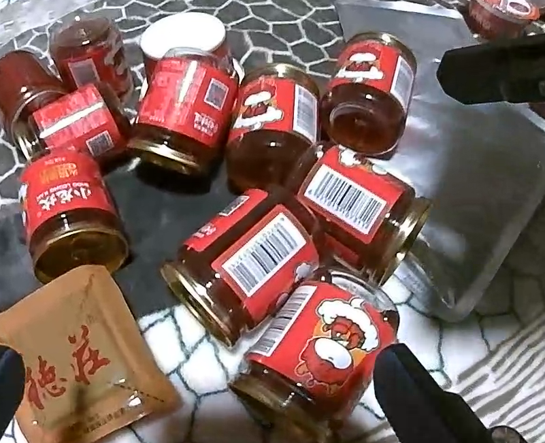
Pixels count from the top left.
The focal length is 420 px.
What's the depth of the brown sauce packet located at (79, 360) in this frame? 15.0 cm
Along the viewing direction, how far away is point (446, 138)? 24.1 cm
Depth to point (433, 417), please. 8.2 cm
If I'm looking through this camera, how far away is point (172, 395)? 15.4 cm
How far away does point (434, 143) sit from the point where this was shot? 23.8 cm
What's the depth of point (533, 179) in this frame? 22.8 cm
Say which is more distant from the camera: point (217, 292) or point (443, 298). Point (443, 298)
